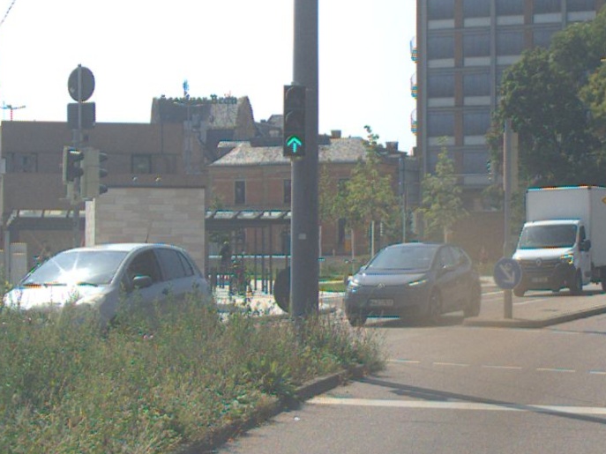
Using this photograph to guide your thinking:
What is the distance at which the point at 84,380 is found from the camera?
33.4ft

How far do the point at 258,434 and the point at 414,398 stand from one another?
308 centimetres

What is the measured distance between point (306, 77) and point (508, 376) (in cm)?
414

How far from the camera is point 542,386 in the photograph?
15543 millimetres

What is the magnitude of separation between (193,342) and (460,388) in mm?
3349

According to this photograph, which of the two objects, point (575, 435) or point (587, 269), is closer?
point (575, 435)

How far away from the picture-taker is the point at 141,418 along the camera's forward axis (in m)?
9.07

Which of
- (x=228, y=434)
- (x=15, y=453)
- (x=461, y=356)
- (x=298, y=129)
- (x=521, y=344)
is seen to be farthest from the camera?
(x=521, y=344)

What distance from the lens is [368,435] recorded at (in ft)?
37.4

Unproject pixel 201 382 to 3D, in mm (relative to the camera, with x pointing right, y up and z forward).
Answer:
(-789, -1157, 11113)

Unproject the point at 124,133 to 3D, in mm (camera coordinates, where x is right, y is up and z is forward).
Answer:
(-9083, 4530, 72778)

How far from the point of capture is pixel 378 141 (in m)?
55.0

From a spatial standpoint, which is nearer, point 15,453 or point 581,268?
point 15,453

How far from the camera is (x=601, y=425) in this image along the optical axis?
1230 centimetres

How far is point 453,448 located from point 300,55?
24.1ft

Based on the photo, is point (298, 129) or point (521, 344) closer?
point (298, 129)

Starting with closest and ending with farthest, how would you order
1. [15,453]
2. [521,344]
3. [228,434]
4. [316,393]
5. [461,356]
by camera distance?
[15,453]
[228,434]
[316,393]
[461,356]
[521,344]

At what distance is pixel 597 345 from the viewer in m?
21.7

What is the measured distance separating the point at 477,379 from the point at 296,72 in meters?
4.11

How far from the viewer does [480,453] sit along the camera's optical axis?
10.7 metres

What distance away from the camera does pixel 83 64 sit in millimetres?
25332

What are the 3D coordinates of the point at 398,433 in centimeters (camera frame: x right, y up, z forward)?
(78, -160, 1158)

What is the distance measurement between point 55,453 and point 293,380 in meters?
6.46
